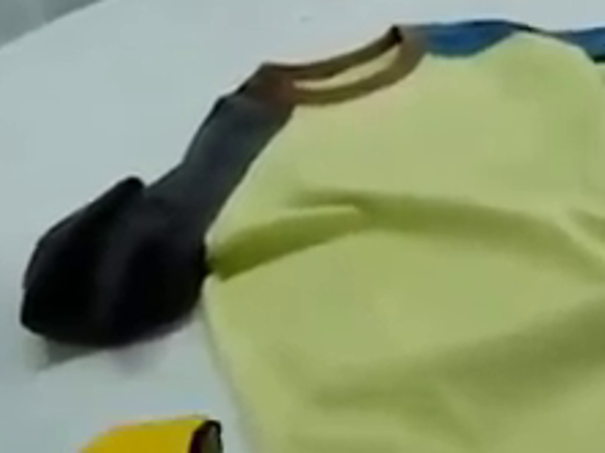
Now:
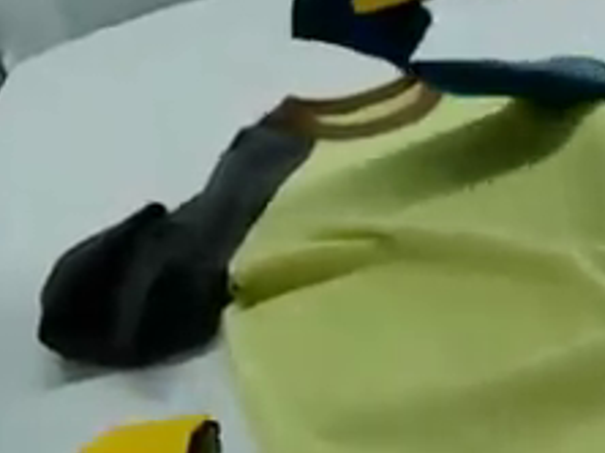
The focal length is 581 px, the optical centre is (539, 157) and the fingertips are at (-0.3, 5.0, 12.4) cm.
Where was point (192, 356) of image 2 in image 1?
[171, 330]
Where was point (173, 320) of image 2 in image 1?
[151, 295]
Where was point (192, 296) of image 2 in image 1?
[170, 270]
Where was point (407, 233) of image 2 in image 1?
[385, 198]
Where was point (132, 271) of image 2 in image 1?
[110, 248]
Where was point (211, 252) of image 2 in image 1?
[189, 225]
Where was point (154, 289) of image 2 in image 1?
[132, 265]
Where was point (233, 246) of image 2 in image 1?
[210, 218]
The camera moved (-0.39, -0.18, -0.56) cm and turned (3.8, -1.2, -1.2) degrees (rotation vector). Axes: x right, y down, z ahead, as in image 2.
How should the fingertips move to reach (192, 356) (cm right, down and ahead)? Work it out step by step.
Same point in image 1: (171, 330)
Lens distortion: too large to triangulate
Estimated depth ≈ 23.1 cm
Right of the camera ≈ -16.7 cm
Down from the camera ≈ 9.5 cm
Offset = (right, down, depth) - fingertips = (-16.7, 9.5, 23.1) - (-0.3, 5.0, 12.4) = (-16.4, 4.5, 10.7) cm
Between the fingers? no
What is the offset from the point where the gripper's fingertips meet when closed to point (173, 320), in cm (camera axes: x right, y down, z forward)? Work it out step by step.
Same point in image 1: (151, 295)
Lens distortion: too large to triangulate
Estimated depth ≈ 22.9 cm
Right of the camera ≈ -17.5 cm
Down from the camera ≈ 7.8 cm
Offset = (right, down, depth) - fingertips = (-17.5, 7.8, 22.9) - (-0.3, 5.0, 12.4) = (-17.2, 2.8, 10.5) cm
Between the fingers? no
